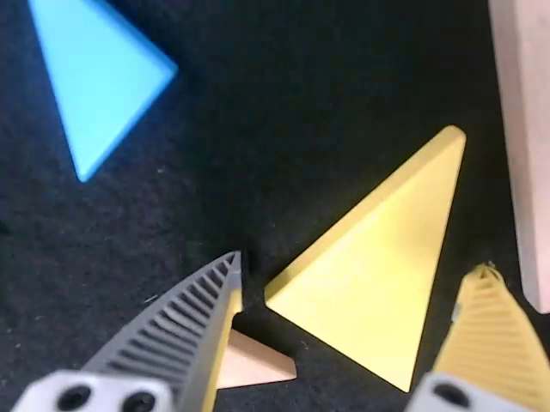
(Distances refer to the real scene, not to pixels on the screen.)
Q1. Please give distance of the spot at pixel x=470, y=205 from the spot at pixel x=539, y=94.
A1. About 32mm, straight-line.

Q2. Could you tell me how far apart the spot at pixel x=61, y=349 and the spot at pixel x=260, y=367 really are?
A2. Looks like 63mm.

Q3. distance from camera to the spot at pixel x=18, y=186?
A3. Approximately 94mm.

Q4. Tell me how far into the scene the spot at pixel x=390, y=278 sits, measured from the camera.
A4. Roughly 110mm from the viewpoint.

